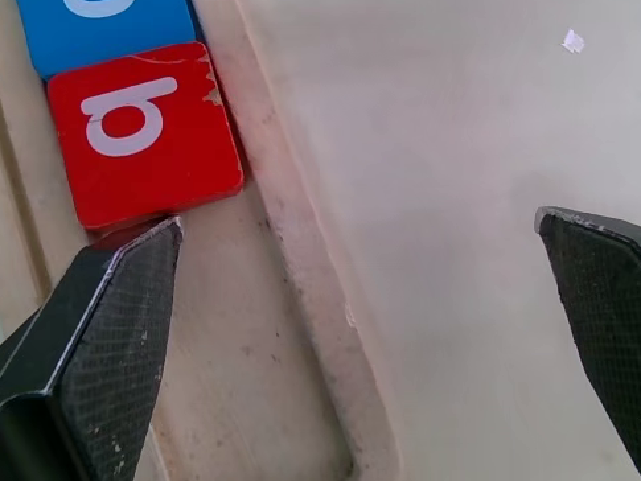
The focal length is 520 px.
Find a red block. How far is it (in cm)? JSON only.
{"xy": [142, 124], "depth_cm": 9.8}
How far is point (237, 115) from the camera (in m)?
0.106
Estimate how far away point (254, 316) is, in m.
0.098
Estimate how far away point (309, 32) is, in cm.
11.4
